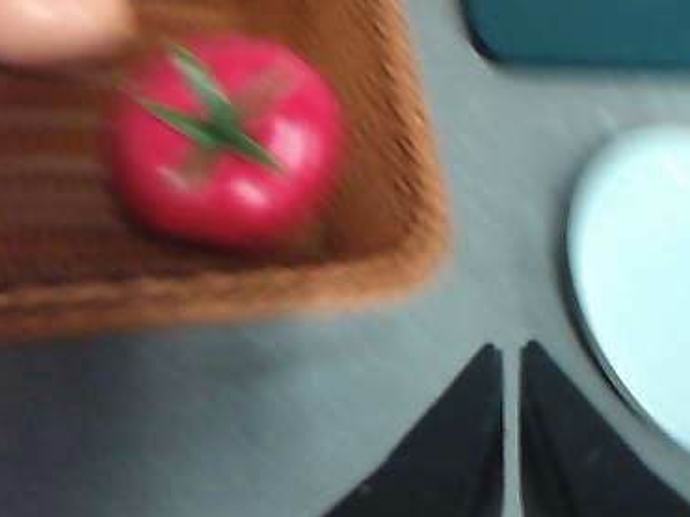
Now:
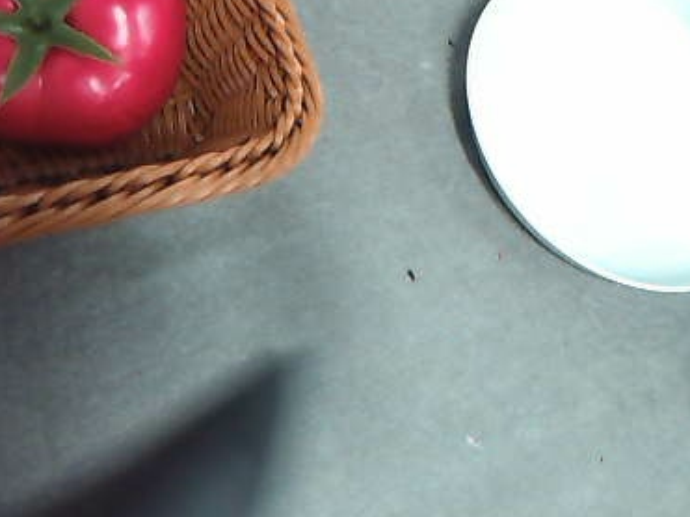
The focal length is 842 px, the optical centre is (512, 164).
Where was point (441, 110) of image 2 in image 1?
[540, 257]
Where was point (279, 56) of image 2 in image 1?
[415, 185]
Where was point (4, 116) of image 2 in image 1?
[168, 208]
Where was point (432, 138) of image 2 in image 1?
[531, 286]
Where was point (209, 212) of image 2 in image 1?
[317, 327]
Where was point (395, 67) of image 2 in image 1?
[504, 214]
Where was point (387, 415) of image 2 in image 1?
out of view
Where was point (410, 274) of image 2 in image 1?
hidden
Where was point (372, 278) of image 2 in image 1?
hidden
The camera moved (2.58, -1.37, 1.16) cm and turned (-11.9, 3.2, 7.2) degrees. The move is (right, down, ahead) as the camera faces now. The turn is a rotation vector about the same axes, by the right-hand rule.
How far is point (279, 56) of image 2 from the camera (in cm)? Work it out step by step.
Same point in image 1: (415, 185)
Lens distortion: small
Without the rotation = (415, 185) rotated by (11.9, -3.2, -7.2) degrees = (357, 24)
Parallax in x = 357 − 279 = 78 px
Pixels from centre = 357 − 512 = -155 px
Depth = (focal length × move right − pixels from centre × move ahead) ÷ parallax = (842 × 2.58 − (-155) × 1.16) ÷ 78 = (2172.36 − (-179.8)) ÷ 78 = 2352.16 ÷ 78 = 30.2 cm
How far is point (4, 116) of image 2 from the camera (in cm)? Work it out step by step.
Same point in image 1: (168, 208)
Lens distortion: small
Without the rotation = (168, 208) rotated by (11.9, -3.2, -7.2) degrees = (107, 79)
Parallax in x = 107 − 4 = 103 px
Pixels from centre = 107 − 512 = -405 px
Depth = (focal length × move right − pixels from centre × move ahead) ÷ parallax = (842 × 2.58 − (-405) × 1.16) ÷ 103 = (2172.36 − (-469.8)) ÷ 103 = 2642.16 ÷ 103 = 25.7 cm
